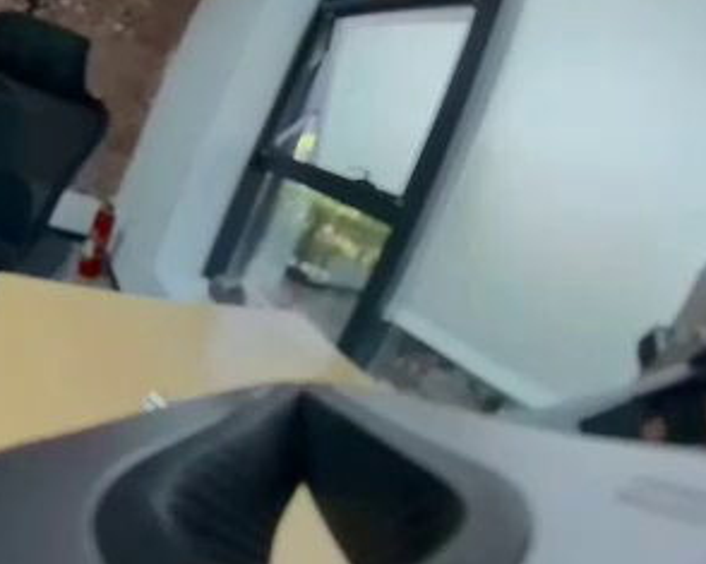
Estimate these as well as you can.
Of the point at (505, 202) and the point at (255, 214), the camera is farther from the point at (255, 214).
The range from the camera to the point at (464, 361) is 1045 millimeters.
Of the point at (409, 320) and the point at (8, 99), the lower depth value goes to the point at (8, 99).
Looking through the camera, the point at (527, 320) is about 953 millimeters away.
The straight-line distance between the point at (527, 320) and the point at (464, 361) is 207 millimeters.
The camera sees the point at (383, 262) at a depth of 1084 millimeters.
